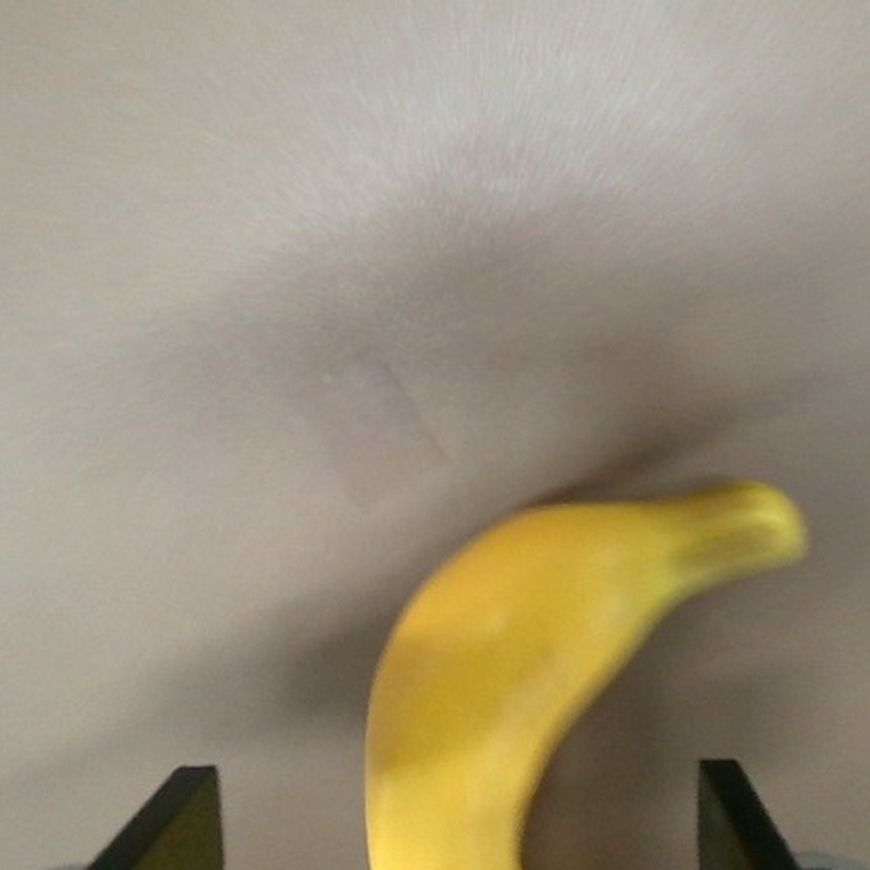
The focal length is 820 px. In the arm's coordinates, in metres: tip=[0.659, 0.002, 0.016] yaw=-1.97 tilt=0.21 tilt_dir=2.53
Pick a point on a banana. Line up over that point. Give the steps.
Banana: at (515, 633)
Where the gripper would land: (464, 781)
Gap right in the image ~ 0.012 m
Gap up in the image ~ 0.033 m
Image right, in the arm's axes = (cos(yaw), sin(yaw)) = (cos(-1.97), sin(-1.97)) = (-0.389, -0.921)
Image up, in the arm's axes = (-sin(yaw), cos(yaw)) = (0.921, -0.389)
Move = gap right * image right + gap up * image up = 0.012 * (-0.389, -0.921) + 0.033 * (0.921, -0.389) = (0.026, -0.024) m
New position = tip + move = (0.659, 0.002) + (0.026, -0.024) = (0.685, -0.022) m
Length of the move = sqrt(0.026**2 + (-0.024)**2) = 0.035 m
Already lined up (within 0.02 m)? 0.035 >= 0.02, so no
